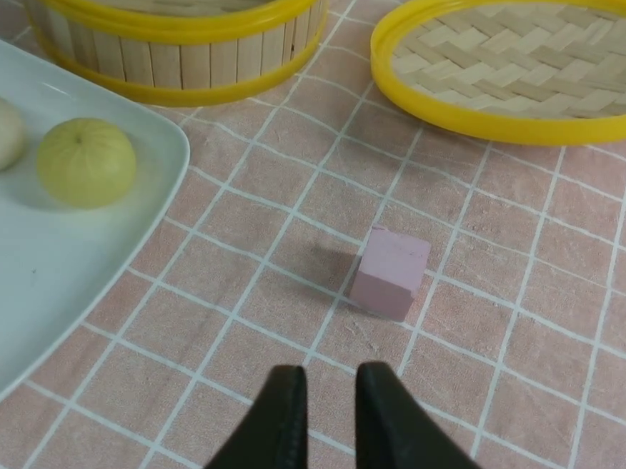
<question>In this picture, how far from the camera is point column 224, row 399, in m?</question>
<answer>Approximately 0.338 meters.</answer>
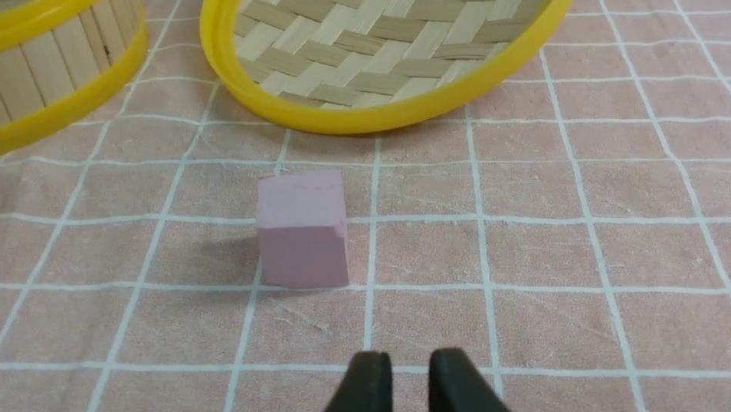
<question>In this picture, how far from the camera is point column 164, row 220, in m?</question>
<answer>Approximately 0.328 meters.</answer>
